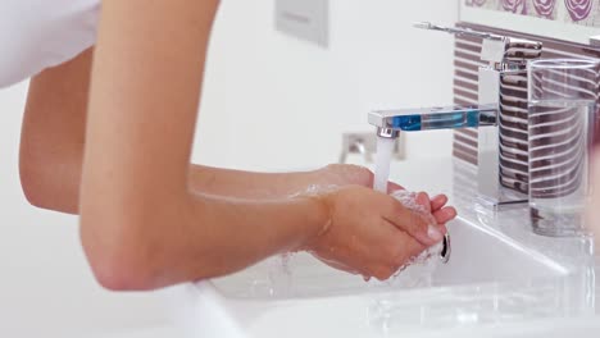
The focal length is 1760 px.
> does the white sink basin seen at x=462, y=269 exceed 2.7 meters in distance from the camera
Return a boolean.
False
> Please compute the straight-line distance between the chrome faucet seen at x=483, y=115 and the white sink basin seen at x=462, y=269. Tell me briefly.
They're about 0.15 meters apart.
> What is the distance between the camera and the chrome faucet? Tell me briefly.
Roughly 1.71 meters.
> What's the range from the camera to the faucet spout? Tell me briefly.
It's about 1.66 meters away.
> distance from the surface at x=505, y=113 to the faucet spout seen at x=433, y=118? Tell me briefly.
It's about 0.09 meters.
